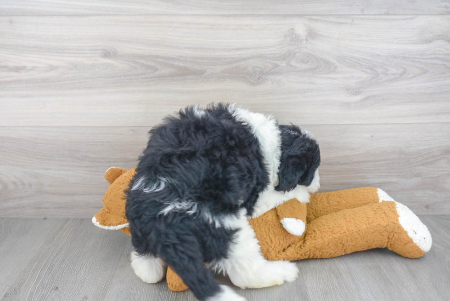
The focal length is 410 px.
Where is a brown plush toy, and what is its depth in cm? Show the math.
Location: (306, 224)
Opposite edges: (94, 215), (430, 234)
Apparent size = sqrt((430 - 94)**2 + (234 - 215)**2) = 337 px
Physical size ~ 62.0 cm
Distance = focal length * physical size / apparent size = 410 * 62.0 / 337 = 75.4 cm
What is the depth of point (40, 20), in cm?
82.6
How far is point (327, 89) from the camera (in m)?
0.846
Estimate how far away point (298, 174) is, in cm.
71.3
